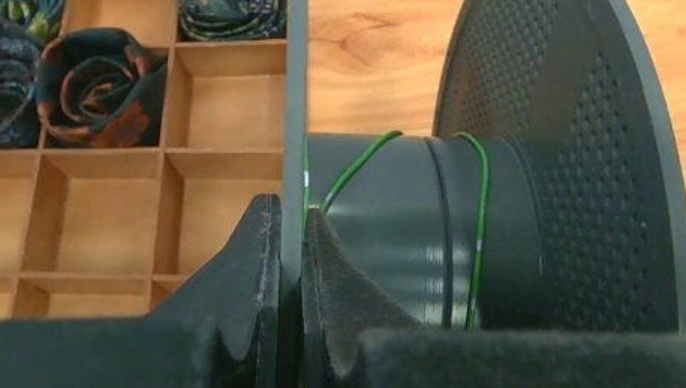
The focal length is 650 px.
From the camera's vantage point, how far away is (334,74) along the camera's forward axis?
49.9cm

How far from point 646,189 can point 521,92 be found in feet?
0.20

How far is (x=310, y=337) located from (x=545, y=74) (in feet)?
0.35

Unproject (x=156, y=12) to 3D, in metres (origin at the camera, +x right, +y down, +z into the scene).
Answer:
(-0.154, -0.149, 0.512)

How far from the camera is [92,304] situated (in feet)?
1.41

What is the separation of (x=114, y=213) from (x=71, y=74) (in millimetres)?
102

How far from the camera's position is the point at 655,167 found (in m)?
0.12

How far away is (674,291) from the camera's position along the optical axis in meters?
0.11

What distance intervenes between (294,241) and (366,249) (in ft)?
0.17

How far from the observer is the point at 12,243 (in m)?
0.44

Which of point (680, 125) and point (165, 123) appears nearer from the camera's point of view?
point (165, 123)

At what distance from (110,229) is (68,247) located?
3.1 centimetres

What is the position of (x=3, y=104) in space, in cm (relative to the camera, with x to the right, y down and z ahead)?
(-24.9, -6.5, 45.1)

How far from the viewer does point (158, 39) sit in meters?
0.50

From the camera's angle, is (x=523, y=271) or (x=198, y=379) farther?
(x=523, y=271)

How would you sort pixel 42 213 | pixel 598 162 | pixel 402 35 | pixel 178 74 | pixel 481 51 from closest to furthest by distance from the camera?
1. pixel 598 162
2. pixel 481 51
3. pixel 42 213
4. pixel 178 74
5. pixel 402 35

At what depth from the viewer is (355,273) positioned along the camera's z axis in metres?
0.10

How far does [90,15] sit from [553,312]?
462 millimetres

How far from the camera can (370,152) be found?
6.95 inches

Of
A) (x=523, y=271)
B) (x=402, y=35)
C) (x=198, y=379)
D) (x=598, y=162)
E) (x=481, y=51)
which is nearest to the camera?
(x=198, y=379)

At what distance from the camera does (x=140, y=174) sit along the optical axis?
0.45m

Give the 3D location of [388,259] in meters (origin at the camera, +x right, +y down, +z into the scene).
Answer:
(0.011, 0.016, 0.162)

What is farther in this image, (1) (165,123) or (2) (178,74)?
(2) (178,74)
